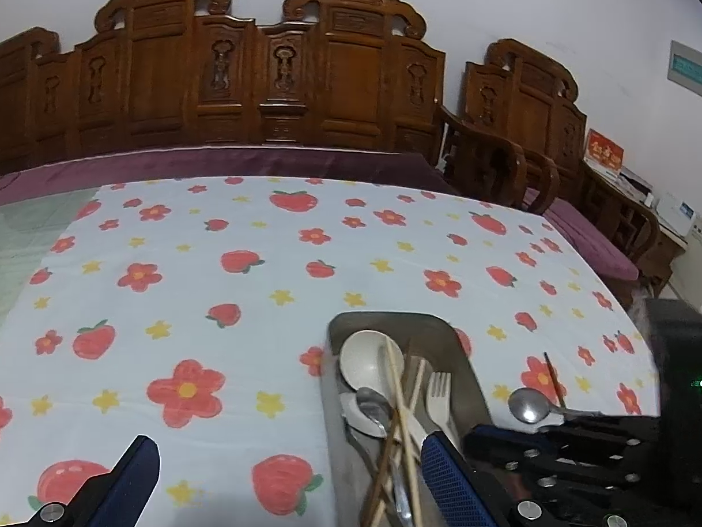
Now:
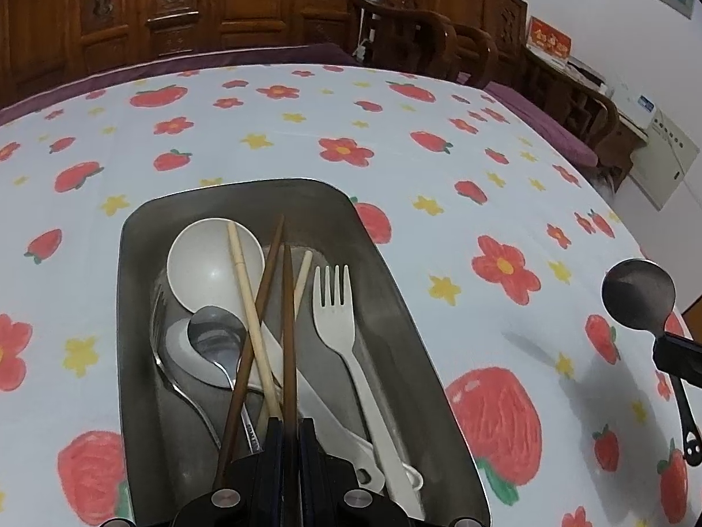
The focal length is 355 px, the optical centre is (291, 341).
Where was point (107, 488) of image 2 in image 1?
[292, 492]
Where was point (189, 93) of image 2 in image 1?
[320, 204]
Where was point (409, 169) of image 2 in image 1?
[485, 302]
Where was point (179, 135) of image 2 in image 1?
[321, 247]
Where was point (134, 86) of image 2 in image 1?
[269, 183]
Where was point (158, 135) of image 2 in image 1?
[303, 241]
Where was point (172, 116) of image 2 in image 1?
[311, 226]
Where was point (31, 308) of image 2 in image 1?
[222, 362]
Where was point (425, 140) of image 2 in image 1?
[497, 275]
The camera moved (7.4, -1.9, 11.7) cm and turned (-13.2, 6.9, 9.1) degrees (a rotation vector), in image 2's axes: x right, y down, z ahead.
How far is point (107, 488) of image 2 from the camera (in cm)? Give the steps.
In image 1: (292, 492)
Lens distortion: too large to triangulate
Depth by eye ~ 14.8 cm
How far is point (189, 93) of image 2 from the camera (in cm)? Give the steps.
In image 1: (320, 204)
Lens distortion: too large to triangulate
Depth by eye ~ 37.0 cm
